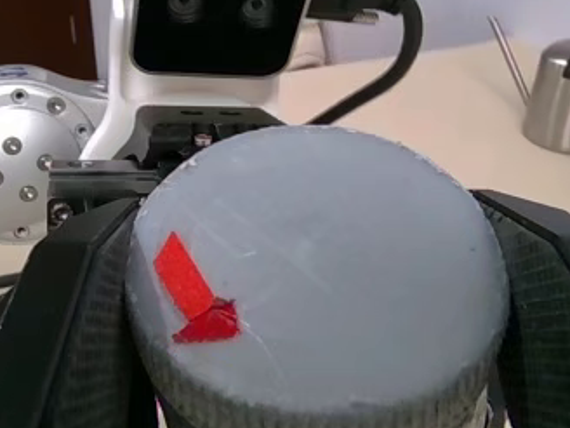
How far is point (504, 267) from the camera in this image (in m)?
0.089

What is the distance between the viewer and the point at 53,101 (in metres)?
0.225

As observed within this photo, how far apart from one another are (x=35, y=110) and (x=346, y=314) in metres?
0.173

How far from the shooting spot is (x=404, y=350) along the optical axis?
0.077m

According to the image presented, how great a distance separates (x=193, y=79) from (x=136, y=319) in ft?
0.321

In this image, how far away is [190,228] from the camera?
8.6 centimetres

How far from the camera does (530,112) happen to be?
2.143 feet

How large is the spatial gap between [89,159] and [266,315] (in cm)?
12.3

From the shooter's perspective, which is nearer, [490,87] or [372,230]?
[372,230]

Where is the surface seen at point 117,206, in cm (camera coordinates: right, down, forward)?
(-2.3, -0.1, 9.2)

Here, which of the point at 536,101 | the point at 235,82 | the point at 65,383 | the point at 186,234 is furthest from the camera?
the point at 536,101

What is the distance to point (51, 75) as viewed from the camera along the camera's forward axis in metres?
0.236

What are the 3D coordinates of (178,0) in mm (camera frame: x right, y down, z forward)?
(-24, -47, 148)

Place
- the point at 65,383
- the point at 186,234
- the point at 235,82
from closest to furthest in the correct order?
the point at 65,383, the point at 186,234, the point at 235,82

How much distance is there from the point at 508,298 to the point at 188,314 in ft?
0.126

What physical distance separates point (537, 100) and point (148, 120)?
543mm

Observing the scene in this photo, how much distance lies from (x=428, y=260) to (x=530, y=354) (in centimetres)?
1.6

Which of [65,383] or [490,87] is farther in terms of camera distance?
[490,87]

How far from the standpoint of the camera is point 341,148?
98mm

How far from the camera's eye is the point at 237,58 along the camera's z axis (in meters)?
0.164

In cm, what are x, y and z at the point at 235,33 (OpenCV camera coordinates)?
(-1.2, -4.2, 15.8)

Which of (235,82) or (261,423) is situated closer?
(261,423)

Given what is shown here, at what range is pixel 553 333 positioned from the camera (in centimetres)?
7.6
